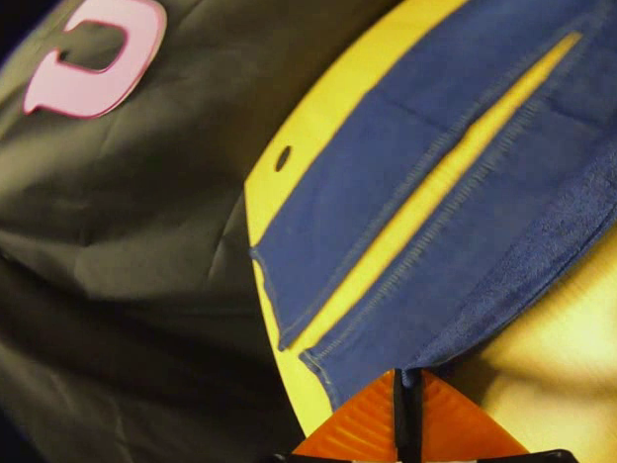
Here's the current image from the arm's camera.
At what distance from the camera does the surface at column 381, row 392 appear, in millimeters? 111 mm
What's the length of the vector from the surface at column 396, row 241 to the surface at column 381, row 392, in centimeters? 16.4 cm
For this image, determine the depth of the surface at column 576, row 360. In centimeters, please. 10.4 cm
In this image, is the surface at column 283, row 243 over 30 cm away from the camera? yes
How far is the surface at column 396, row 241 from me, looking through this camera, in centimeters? 25.4 cm
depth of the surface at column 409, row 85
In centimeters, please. 32.0 cm
